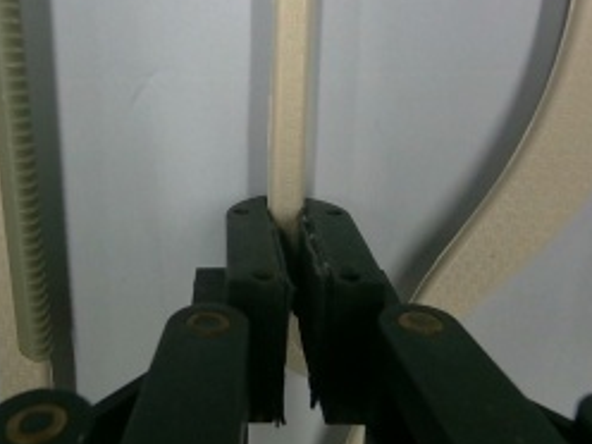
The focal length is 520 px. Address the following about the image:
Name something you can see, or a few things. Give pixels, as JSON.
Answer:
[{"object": "hanger", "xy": [555, 163]}]

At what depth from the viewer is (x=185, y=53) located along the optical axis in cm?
9.8

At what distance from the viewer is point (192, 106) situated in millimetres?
100

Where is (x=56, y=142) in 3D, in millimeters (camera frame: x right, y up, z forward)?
(-48, 16, 99)

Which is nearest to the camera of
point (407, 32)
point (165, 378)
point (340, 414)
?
point (165, 378)

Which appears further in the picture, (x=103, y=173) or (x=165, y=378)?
(x=103, y=173)

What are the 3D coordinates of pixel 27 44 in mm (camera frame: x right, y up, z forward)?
(-49, 32, 89)

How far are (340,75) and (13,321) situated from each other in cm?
7.9

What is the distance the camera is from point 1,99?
0.081m

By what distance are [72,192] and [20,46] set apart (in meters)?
0.030

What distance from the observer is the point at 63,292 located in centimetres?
10.4

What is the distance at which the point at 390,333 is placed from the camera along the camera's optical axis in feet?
0.222

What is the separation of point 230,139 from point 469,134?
47mm

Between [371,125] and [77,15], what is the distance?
61 mm

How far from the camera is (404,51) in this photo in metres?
0.101

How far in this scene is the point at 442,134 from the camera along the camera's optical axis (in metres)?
0.106

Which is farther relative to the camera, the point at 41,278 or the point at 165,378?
the point at 41,278

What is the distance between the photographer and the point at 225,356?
0.197 ft
